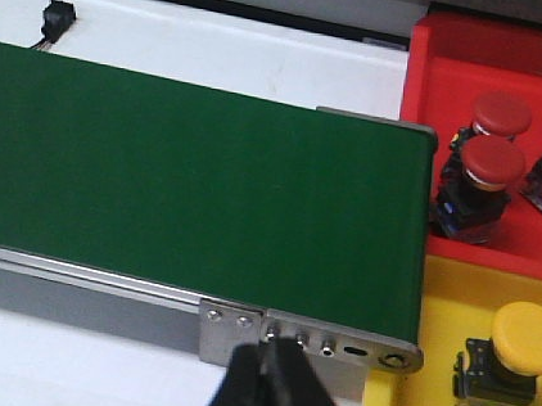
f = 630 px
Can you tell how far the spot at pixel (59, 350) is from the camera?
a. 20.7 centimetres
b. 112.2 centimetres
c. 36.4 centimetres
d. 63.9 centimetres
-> c
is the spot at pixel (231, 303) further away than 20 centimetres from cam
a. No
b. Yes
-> b
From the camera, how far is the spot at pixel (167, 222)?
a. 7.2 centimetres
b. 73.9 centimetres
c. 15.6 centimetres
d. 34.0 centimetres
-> d
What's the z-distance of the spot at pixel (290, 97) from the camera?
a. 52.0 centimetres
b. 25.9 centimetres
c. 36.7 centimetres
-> a
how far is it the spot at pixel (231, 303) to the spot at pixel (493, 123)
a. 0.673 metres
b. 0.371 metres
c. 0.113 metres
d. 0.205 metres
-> d
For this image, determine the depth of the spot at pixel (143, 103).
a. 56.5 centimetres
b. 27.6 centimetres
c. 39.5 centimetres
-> c
